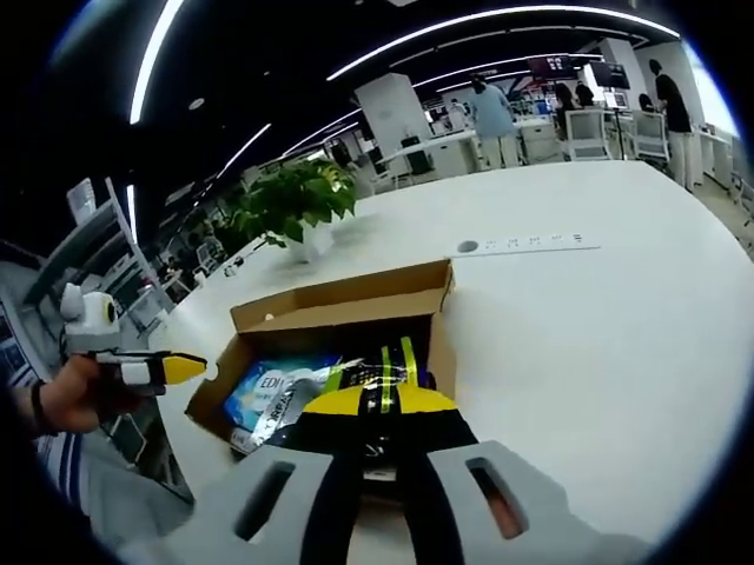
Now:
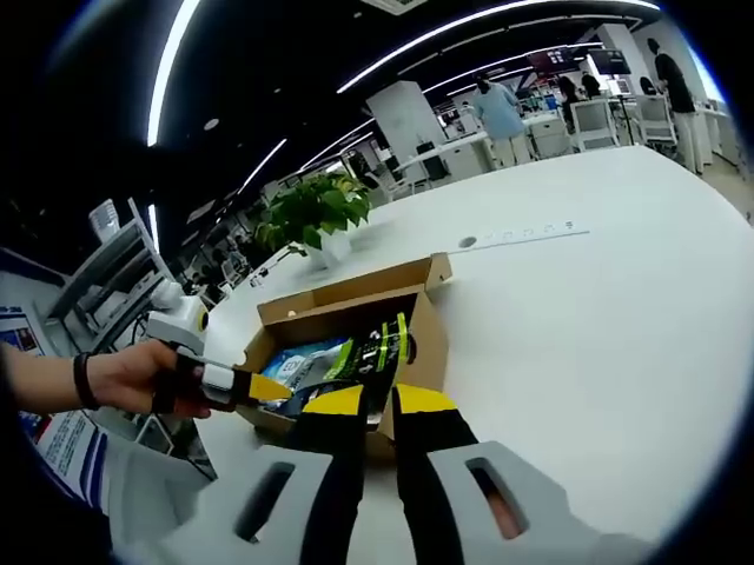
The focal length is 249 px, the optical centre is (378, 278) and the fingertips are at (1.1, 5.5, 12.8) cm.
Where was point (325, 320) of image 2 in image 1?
[310, 332]
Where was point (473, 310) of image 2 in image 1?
[480, 323]
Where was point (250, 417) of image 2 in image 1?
[225, 437]
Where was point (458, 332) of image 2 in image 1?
[466, 347]
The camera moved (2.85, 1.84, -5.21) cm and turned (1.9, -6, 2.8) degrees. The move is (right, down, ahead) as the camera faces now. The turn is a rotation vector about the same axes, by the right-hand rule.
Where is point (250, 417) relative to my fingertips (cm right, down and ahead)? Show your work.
Match in image 1: (225, 437)
Lens distortion: too large to triangulate
Estimated depth ≈ 26.6 cm
Right of the camera ≈ -17.4 cm
Down from the camera ≈ 18.9 cm
From the fingertips = (right, down, depth) - fingertips = (-17.4, 18.9, 26.6) - (1.1, 5.5, 12.8) = (-18.5, 13.4, 13.8) cm
Between the fingers? no
